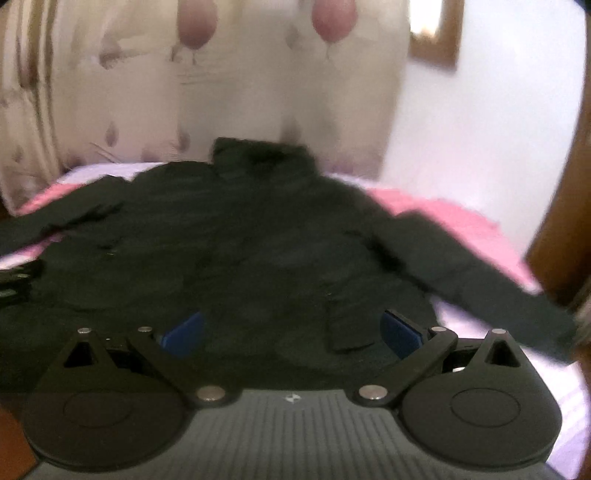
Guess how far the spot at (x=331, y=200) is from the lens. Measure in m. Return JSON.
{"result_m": 0.457}
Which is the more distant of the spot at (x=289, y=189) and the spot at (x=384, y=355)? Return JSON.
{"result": "spot at (x=289, y=189)"}
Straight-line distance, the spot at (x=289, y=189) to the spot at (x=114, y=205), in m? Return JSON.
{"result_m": 0.322}
